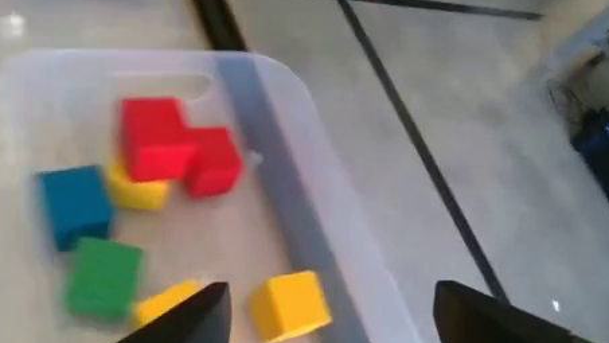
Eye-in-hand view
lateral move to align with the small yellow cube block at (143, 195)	9 centimetres to the left.
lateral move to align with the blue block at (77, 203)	11 centimetres to the left.
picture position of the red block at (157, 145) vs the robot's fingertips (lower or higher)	Higher.
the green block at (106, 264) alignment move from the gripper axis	9 centimetres to the left, then 3 centimetres down.
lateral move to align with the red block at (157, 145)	7 centimetres to the left.
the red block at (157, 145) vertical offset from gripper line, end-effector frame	2 centimetres up.
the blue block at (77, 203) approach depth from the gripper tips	10 centimetres.
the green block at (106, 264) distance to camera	20 centimetres.
